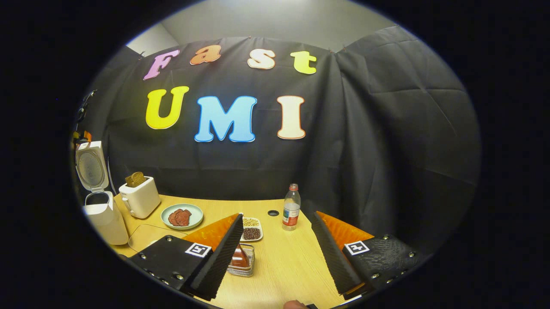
How far from the camera would you say the point at (360, 96) is?
A: 61.6cm
B: 92.1cm
-> A
What's the distance to the point at (347, 153) from the camera position?
A: 32.9cm
B: 16.1cm
C: 67.1cm
D: 7.9cm
-> C
Estimate, in the real 3D scene, the distance from the point at (218, 59) to the point at (215, 188).
A: 168.3cm
B: 53.6cm
C: 94.9cm
-> C
What's the distance to the point at (298, 195) from the camera position?
A: 165.6cm
B: 45.5cm
C: 23.9cm
D: 86.8cm
-> B
